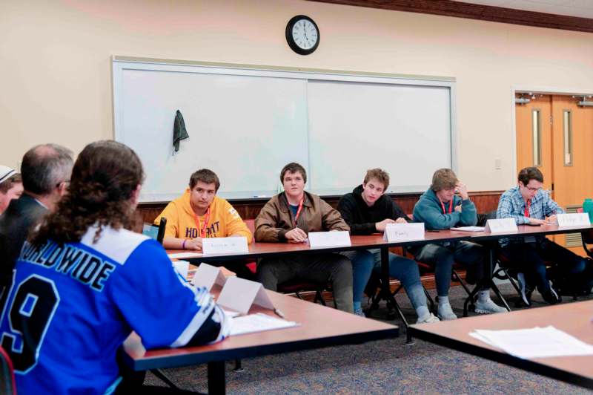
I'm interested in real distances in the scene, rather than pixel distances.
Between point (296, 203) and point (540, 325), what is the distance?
2.73m

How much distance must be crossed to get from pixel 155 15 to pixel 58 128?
1249mm

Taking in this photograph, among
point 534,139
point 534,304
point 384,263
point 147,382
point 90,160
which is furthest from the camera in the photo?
point 534,139

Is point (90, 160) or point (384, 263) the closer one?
point (90, 160)

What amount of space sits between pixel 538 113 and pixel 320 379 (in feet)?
16.6

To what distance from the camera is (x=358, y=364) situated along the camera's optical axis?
11.4 ft

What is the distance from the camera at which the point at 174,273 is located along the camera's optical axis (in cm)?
145

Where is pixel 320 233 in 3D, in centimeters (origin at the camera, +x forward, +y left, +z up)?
(371, -15, -22)

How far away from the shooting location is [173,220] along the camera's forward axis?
398 cm

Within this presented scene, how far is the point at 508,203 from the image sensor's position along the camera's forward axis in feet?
16.5

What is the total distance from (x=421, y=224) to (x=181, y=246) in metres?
1.61

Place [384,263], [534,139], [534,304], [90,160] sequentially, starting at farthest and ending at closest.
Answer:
1. [534,139]
2. [534,304]
3. [384,263]
4. [90,160]

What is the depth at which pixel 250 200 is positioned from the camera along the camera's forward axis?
5.35 meters

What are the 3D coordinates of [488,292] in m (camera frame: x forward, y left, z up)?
(4.80, -1.54, -0.76)

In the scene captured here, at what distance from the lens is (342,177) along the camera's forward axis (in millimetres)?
5777

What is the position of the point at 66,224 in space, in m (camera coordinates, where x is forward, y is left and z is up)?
(1.47, 0.57, -0.07)

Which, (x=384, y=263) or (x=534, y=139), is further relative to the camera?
(x=534, y=139)

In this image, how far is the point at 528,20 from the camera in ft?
21.9

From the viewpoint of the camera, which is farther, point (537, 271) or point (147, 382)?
point (537, 271)

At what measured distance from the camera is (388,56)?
6035mm

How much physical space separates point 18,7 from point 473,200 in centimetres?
465

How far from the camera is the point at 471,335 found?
1.50 metres

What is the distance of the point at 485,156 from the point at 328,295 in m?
2.40
